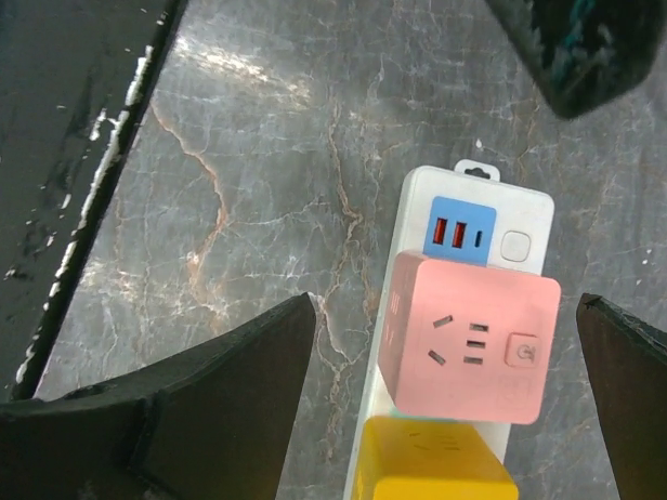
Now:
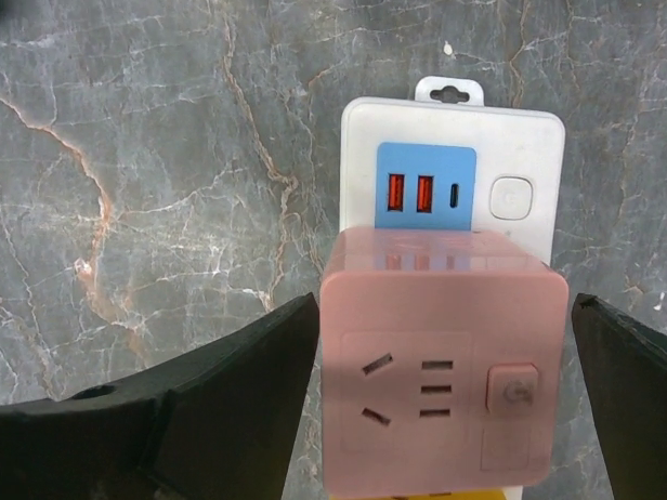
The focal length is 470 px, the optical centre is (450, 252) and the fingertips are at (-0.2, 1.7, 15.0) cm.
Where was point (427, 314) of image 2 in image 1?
[475, 293]
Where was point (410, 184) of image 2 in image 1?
[450, 227]
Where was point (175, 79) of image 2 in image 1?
[293, 136]
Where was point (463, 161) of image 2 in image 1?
[488, 216]
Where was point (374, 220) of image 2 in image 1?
[422, 247]
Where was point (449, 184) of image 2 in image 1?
[476, 230]
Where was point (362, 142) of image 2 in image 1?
[423, 193]
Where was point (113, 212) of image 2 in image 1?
[226, 221]
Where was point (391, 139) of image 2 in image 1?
[442, 194]
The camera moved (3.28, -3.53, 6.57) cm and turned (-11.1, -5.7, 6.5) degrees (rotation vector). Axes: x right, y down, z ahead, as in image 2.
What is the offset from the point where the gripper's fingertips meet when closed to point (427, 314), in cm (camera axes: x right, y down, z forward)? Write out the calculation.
In image 1: (475, 293)
Lens distortion: small
Corrected for the turn = (475, 293) rotated by (11.1, 5.7, -6.5) degrees = (522, 196)
Parallax in y = 196 - 314 = -118 px
Pixels from centre = 196 - 252 = -56 px
Depth = (focal length * move down - pixels from centre * move ahead) / parallax = (470 * (-3.53) - (-56) * 6.57) / (-118) = (-1659.1 - (-367.92)) / (-118) = -1291.18 / (-118) = 10.9 cm
Right of the camera = (x - centre x) * depth / focal length = (427 - 450) * 10.9 / 470 = -0.5 cm
Down from the camera = (y - centre y) * depth / focal length = (314 - 252) * 10.9 / 470 = 1.4 cm
Offset = (right, down, depth) - fingertips = (-0.5, 1.4, 10.9) - (-0.2, 1.7, 15.0) = (-0.3, -0.3, -4.1) cm
Is that point where the fingertips would close? no
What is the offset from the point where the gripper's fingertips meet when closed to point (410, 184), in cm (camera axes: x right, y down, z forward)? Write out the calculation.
In image 1: (450, 227)
Lens distortion: small
Corrected for the turn = (450, 227) rotated by (11.1, 5.7, -6.5) degrees = (489, 131)
Parallax in x = 489 - 410 = 79 px
Pixels from centre = 489 - 450 = 39 px
Depth = (focal length * move right - pixels from centre * move ahead) / parallax = (470 * 3.28 - 39 * 6.57) / 79 = (1541.6 - 256.23) / 79 = 1285.37 / 79 = 16.3 cm
Right of the camera = (x - centre x) * depth / focal length = (410 - 450) * 16.3 / 470 = -1.4 cm
Down from the camera = (y - centre y) * depth / focal length = (184 - 252) * 16.3 / 470 = -2.4 cm
Offset = (right, down, depth) - fingertips = (-1.4, -2.4, 16.3) - (-0.2, 1.7, 15.0) = (-1.2, -4.1, 1.3) cm
Is that point where the fingertips would close? no
